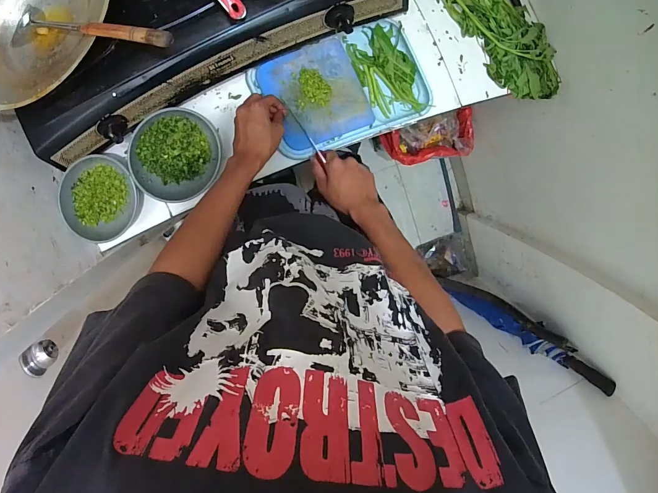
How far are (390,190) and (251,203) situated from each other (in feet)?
3.524

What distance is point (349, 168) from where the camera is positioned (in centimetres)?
60.8

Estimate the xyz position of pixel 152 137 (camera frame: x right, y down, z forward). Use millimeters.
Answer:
(-294, -197, 586)

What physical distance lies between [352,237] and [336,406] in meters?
0.242

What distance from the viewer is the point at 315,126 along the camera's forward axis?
2.112ft

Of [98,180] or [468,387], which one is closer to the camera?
[468,387]

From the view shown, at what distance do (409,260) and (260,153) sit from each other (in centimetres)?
25.8

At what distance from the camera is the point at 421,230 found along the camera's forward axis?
1.605m

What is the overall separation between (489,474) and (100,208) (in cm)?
71.8

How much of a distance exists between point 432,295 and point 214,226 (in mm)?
286

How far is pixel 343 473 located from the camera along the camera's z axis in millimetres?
195

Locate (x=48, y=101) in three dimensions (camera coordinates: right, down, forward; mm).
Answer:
(-442, -262, 470)

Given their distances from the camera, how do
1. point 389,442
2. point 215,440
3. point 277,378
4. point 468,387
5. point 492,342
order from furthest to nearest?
point 492,342, point 468,387, point 277,378, point 389,442, point 215,440

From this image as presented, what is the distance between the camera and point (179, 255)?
41.0 centimetres

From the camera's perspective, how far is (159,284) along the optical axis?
0.379 metres

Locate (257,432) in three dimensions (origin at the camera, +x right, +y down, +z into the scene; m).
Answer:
(-0.041, 0.114, 0.210)

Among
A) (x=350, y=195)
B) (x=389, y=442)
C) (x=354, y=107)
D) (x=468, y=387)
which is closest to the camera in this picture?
(x=389, y=442)

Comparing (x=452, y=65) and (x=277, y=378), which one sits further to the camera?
(x=452, y=65)

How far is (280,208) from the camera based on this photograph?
0.564 meters

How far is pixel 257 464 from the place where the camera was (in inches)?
7.50

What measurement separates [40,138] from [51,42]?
0.570ft

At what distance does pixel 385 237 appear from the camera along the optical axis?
0.531 metres

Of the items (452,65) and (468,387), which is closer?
(468,387)
